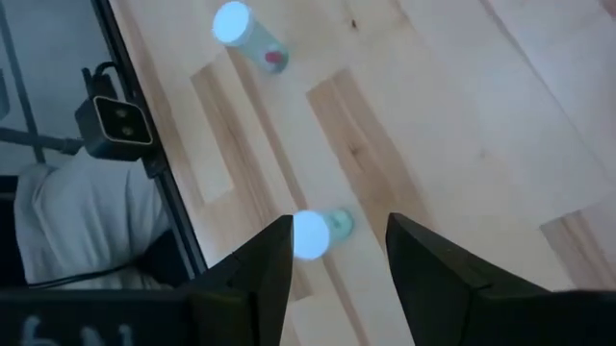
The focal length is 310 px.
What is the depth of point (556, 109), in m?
0.18
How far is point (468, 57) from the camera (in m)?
0.20
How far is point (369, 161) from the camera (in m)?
0.22
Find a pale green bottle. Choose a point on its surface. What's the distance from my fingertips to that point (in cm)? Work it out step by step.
Where the fingertips would meet: pixel (340, 227), depth: about 10.9 cm
Pale green bottle: pixel (313, 234), depth: about 16.8 cm
Forward = object depth - fingertip depth = 16.8 - 10.9 = 5.9 cm
Right of the fingertips: about -0.9 cm
Down from the fingertips: about 1.3 cm
Total distance = sqrt(forward^2 + right^2 + down^2) = sqrt(5.9^2 + (-0.9)^2 + 1.3^2) = 6.1 cm
